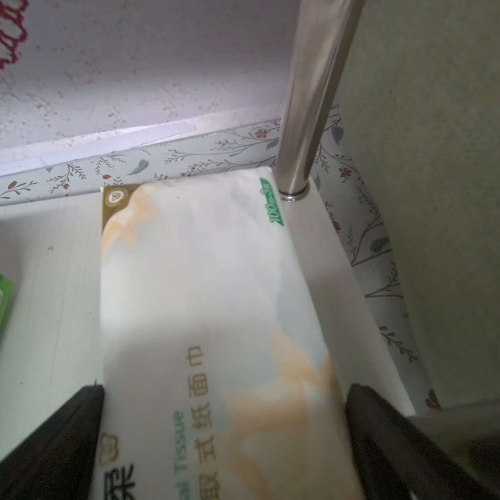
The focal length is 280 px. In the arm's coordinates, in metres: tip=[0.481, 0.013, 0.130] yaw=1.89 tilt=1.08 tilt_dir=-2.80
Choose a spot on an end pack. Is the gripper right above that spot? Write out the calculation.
End pack: pixel (210, 324)
Where the gripper would land: (226, 404)
Offset right in the picture ≈ -0.005 m
Offset up in the picture ≈ 0.022 m
Picture right, in the arm's axes = (cos(yaw), sin(yaw)) = (cos(1.89), sin(1.89)) = (-0.314, 0.949)
Picture up, in the arm's axes = (-sin(yaw), cos(yaw)) = (-0.949, -0.314)
Move = offset right × picture right + offset up × picture up = -0.005 × (-0.314, 0.949) + 0.022 × (-0.949, -0.314) = (-0.019, -0.012) m
Target = tip + move = (0.481, 0.013) + (-0.019, -0.012) = (0.462, 0.001) m
Distance to move = √((-0.019)² + (-0.012)²) = 0.022 m
Lined up (within 0.02 m)? 0.022 ≥ 0.02, so no
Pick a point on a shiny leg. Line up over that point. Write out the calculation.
Shiny leg: pixel (308, 87)
Where the gripper would land: (226, 404)
Offset right in the picture ≈ 0.045 m
Offset up in the picture ≈ 0.136 m
Picture right, in the arm's axes = (cos(yaw), sin(yaw)) = (cos(1.89), sin(1.89)) = (-0.314, 0.949)
Picture up, in the arm's axes = (-sin(yaw), cos(yaw)) = (-0.949, -0.314)
Move = offset right × picture right + offset up × picture up = 0.045 × (-0.314, 0.949) + 0.136 × (-0.949, -0.314) = (-0.143, 0.000) m
Target = tip + move = (0.481, 0.013) + (-0.143, 0.000) = (0.338, 0.013) m
Distance to move = √((-0.143)² + 0.000²) = 0.143 m
Lined up already (within 0.02 m)? 0.143 ≥ 0.02, so no
